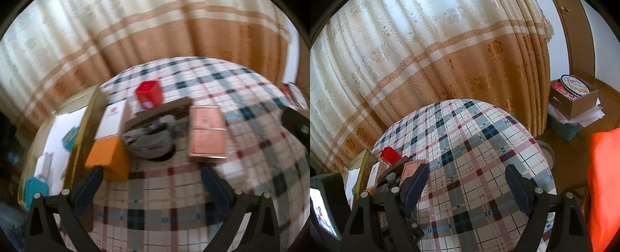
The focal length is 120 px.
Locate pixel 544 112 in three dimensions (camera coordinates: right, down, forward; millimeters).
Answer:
(489, -134, 617)

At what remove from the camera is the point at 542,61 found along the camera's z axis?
41.2cm

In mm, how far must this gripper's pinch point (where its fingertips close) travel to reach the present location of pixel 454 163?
54

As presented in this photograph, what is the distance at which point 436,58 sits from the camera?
14.12 inches

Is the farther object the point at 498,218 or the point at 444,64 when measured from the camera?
the point at 444,64

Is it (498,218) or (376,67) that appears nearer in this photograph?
(498,218)

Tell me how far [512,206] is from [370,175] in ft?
1.03

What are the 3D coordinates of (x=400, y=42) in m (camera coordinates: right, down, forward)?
(-0.218, -0.302, 0.259)

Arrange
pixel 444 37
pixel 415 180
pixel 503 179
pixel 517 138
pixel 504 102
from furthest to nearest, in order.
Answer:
pixel 504 102 > pixel 444 37 > pixel 517 138 > pixel 503 179 > pixel 415 180

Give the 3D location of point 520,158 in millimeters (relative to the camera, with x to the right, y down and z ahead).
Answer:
(67, 30, 134)

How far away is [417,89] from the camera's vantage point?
38.7 cm

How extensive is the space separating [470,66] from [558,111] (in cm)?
61.1

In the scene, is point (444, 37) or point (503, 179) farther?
point (444, 37)

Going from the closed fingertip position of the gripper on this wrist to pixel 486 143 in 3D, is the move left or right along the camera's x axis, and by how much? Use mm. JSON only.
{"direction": "right", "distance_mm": 29}

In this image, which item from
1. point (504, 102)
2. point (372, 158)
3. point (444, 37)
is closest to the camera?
point (372, 158)

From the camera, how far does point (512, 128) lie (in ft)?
0.56

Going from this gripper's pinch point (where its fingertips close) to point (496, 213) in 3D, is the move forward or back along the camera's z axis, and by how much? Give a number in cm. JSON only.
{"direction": "back", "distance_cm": 2.8}

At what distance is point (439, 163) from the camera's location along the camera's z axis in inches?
7.62

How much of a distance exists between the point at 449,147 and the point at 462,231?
13.9 centimetres

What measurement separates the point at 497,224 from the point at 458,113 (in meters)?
0.23

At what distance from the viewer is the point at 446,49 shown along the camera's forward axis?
398mm

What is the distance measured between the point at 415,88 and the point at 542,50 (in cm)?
60.6

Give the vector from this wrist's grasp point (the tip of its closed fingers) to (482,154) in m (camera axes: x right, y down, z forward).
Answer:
(0.022, -0.007, 0.036)

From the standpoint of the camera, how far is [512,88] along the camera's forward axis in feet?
1.86

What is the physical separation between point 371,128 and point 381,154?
1.330ft

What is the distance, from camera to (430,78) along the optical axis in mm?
409

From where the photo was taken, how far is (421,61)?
1.200 ft
